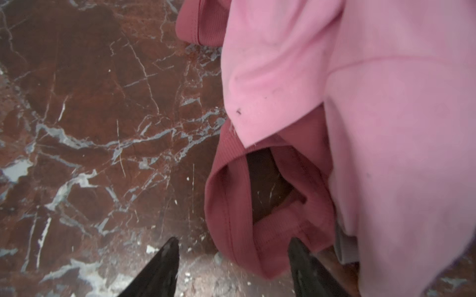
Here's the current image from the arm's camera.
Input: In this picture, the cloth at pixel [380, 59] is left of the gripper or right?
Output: right
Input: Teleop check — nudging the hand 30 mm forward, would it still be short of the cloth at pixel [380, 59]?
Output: no
